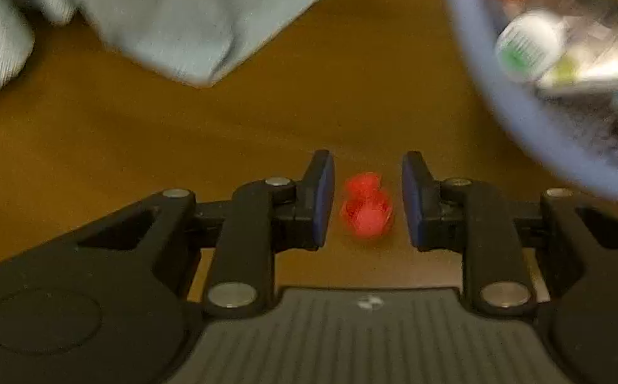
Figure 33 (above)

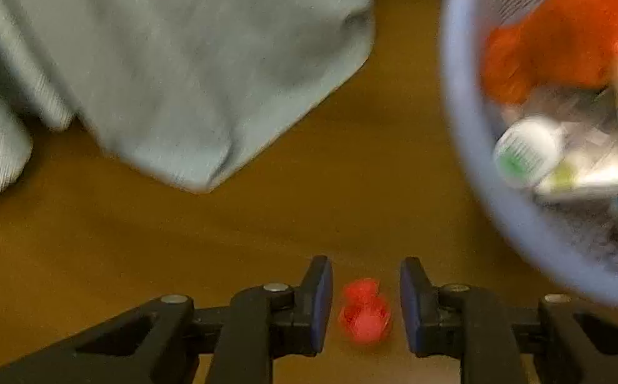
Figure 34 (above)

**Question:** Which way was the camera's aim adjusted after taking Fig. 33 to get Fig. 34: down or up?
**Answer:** Up

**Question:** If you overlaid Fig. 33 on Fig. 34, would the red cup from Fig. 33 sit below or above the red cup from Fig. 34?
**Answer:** Above

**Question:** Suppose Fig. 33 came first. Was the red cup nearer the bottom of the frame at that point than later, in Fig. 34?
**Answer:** No

